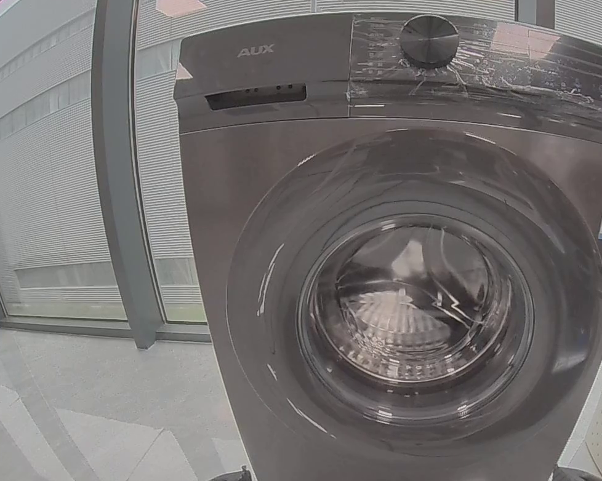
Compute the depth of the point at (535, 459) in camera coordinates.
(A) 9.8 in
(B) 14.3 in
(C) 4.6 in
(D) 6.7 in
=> (B)
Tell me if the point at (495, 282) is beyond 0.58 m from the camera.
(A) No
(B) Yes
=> (A)
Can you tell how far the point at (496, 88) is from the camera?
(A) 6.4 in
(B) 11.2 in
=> (B)
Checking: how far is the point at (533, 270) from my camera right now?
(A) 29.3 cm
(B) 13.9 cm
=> (A)
